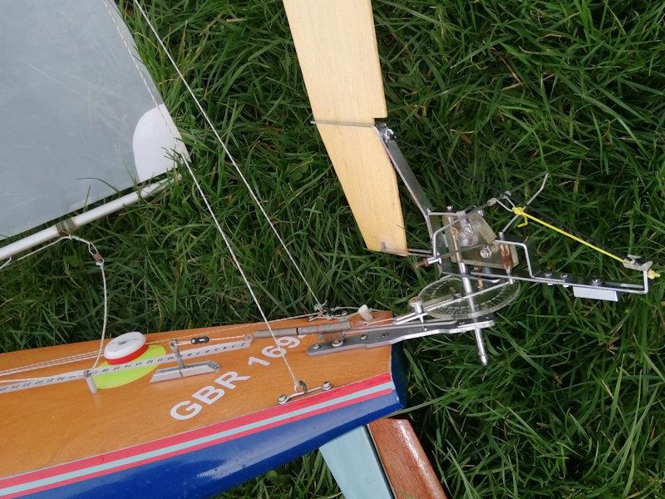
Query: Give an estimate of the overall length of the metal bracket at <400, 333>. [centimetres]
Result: 16 cm
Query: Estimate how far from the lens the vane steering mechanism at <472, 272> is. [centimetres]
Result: 91 cm
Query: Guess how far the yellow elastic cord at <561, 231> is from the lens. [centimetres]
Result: 89 cm
